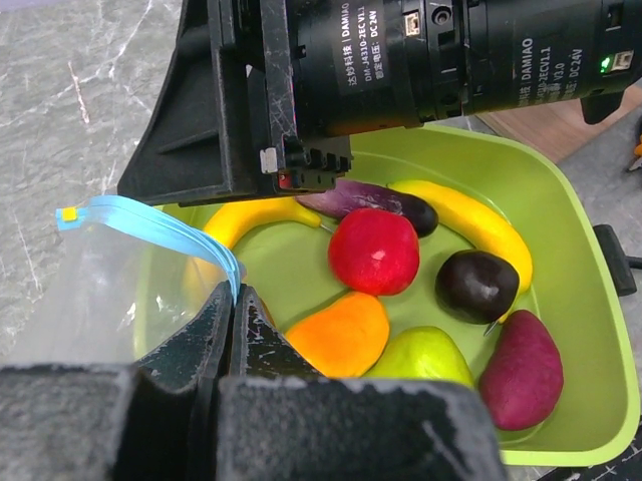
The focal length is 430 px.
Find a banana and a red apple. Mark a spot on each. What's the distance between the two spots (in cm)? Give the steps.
Banana: pixel (468, 217), depth ~ 41.1 cm
Red apple: pixel (374, 250), depth ~ 34.1 cm
Gap in the image plane ~ 11.4 cm
Depth gap = 41.1 - 34.1 = 7.0 cm
Straight-line distance = sqrt(gap in the image plane**2 + depth gap**2) = sqrt(11.4**2 + 7.0**2) = 13.4 cm
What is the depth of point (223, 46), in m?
0.155
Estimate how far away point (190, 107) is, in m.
0.183
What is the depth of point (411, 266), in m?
0.348
